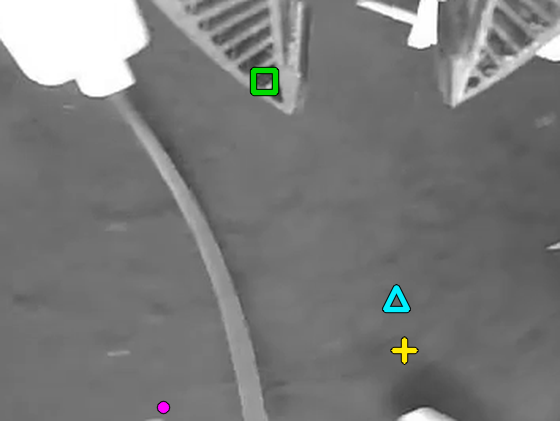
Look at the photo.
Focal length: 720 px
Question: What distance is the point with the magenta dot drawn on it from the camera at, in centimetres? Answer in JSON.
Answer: {"result_cm": 24.9}

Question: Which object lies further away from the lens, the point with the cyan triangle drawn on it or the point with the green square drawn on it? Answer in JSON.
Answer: {"result": "point with the cyan triangle drawn on it"}

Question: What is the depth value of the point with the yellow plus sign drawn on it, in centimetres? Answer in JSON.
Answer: {"result_cm": 22.1}

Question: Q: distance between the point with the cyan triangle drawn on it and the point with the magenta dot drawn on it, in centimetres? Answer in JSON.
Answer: {"result_cm": 8.9}

